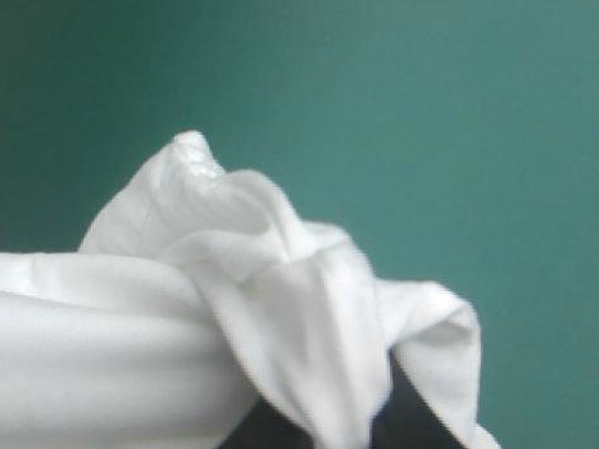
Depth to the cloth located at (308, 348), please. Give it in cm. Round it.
10 centimeters
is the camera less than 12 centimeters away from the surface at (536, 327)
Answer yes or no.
no
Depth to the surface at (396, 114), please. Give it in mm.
214 millimeters
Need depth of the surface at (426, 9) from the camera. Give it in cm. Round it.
22 centimeters
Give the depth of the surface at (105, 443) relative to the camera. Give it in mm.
135 millimeters
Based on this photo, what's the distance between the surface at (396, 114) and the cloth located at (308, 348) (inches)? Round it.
5 inches
